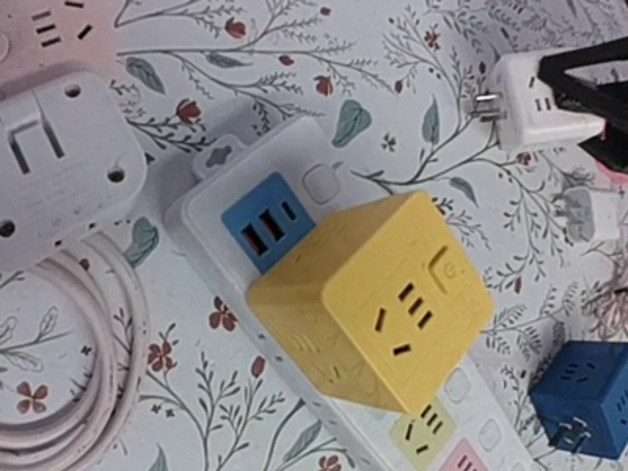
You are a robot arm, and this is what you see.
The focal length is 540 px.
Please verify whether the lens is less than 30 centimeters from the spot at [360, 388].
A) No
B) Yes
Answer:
B
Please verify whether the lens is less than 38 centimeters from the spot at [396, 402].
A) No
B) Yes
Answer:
B
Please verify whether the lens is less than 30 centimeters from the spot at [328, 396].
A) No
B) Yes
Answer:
B
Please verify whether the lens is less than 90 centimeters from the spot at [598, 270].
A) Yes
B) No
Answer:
A
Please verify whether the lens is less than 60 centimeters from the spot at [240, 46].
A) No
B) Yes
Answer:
B
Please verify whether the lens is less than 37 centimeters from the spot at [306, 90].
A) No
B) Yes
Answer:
B
